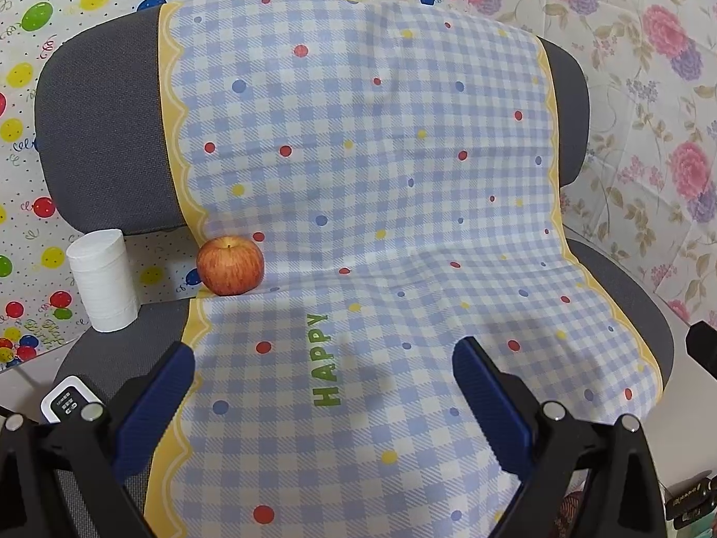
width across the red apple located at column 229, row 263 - 8.0 cm
